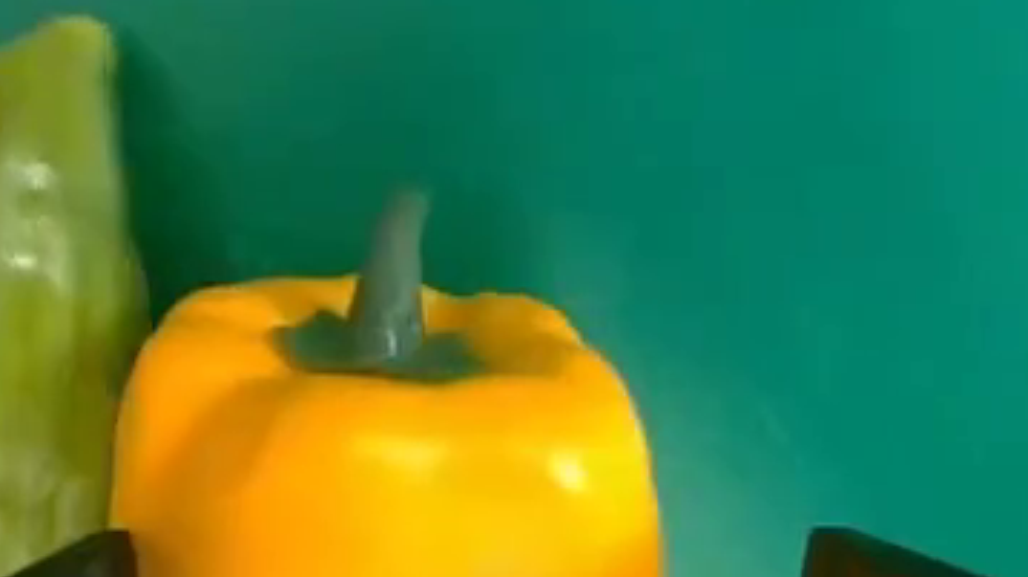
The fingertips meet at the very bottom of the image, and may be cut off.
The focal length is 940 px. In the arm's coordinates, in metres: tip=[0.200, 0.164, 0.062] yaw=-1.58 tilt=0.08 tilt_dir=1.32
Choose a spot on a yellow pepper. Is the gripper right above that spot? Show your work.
Yellow pepper: pixel (386, 489)
Where the gripper would land: (480, 570)
Error right in the image ~ -0.011 m
Error up in the image ~ 0.015 m
Image right, in the arm's axes = (cos(yaw), sin(yaw)) = (cos(-1.58), sin(-1.58)) = (-0.009, -1.000)
Image up, in the arm's axes = (-sin(yaw), cos(yaw)) = (1.000, -0.009)
Move = error right * image right + error up * image up = -0.011 * (-0.009, -1.000) + 0.015 * (1.000, -0.009) = (0.015, 0.011) m
Goal = tip + move = (0.200, 0.164) + (0.015, 0.011) = (0.215, 0.175) m
Length of the move = sqrt(0.015**2 + 0.011**2) = 0.019 m
Lined up (within 0.02 m)? 0.019 < 0.02, so yes
